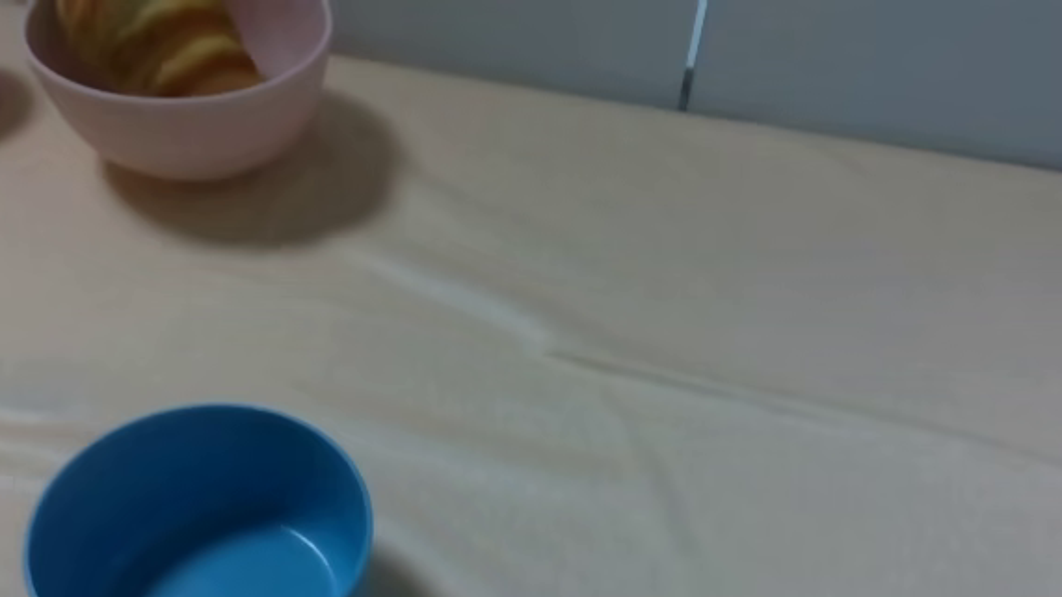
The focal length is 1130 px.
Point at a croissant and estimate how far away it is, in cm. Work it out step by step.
Location: (153, 47)
Edges: (73, 48), (244, 48)
Apparent span = 244 - 73 = 171 px
True span ≈ 8.0 cm
Depth = focal length * true span / apparent span = 1130 * 8.0 / 171 = 52.9 cm
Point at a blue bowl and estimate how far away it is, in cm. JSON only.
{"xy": [198, 547], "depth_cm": 44.7}
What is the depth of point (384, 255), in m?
0.569
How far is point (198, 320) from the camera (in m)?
0.529
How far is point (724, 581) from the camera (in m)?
0.459
